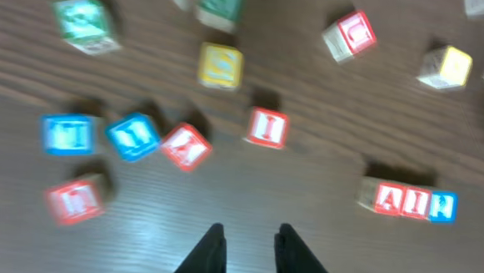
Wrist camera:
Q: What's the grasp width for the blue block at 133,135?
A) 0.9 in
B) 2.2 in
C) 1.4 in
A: C) 1.4 in
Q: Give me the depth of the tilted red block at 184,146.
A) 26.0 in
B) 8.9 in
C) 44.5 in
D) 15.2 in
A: B) 8.9 in
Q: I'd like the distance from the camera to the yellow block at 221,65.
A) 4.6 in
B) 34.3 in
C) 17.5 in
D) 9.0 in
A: D) 9.0 in
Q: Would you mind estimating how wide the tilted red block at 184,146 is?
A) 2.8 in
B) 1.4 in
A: B) 1.4 in
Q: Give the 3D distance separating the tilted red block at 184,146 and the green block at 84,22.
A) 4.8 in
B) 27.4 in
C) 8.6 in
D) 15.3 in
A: A) 4.8 in
